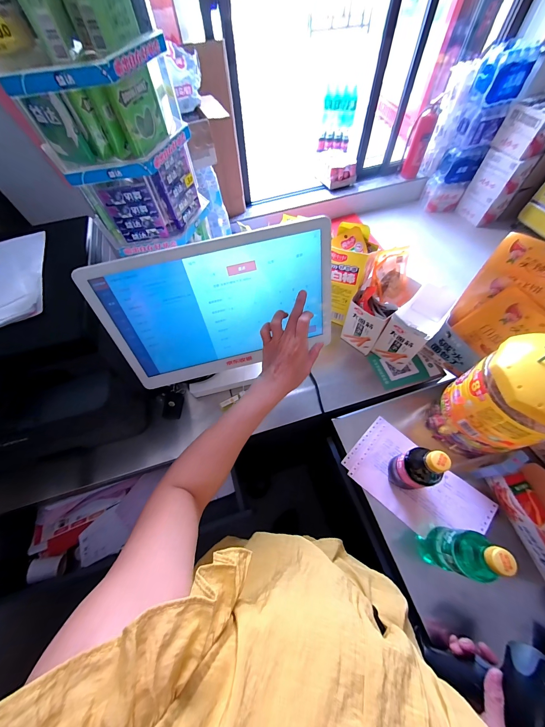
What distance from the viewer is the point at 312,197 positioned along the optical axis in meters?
1.91

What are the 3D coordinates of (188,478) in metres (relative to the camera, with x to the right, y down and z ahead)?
(-0.107, 0.145, 0.336)

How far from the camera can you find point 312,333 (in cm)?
49.9

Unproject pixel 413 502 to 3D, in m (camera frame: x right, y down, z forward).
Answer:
(0.264, 0.259, 0.496)

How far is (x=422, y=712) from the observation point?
18.1 centimetres

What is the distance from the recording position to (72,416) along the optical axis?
17.42 inches

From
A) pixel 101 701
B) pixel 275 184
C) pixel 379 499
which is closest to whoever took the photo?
pixel 101 701

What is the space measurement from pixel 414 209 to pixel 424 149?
1.212 feet

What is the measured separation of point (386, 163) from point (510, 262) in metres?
1.91

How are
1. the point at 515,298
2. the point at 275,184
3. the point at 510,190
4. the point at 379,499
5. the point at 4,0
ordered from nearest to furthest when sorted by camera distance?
the point at 4,0 → the point at 515,298 → the point at 379,499 → the point at 510,190 → the point at 275,184

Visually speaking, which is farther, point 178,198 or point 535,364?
point 178,198

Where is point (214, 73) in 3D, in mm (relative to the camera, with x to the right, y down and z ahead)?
(-275, -1383, 1266)

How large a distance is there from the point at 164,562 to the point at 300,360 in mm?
284

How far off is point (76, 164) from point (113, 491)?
63.5 centimetres

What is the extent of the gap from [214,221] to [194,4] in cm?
88.2

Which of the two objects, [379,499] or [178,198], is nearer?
[178,198]

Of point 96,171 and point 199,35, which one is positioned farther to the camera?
point 199,35

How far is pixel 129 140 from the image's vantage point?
33.5cm

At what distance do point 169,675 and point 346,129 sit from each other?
8.746 ft

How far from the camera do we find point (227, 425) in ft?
1.23

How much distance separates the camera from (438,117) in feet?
5.79

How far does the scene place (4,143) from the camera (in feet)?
2.25

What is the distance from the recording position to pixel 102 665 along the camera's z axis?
12.6cm
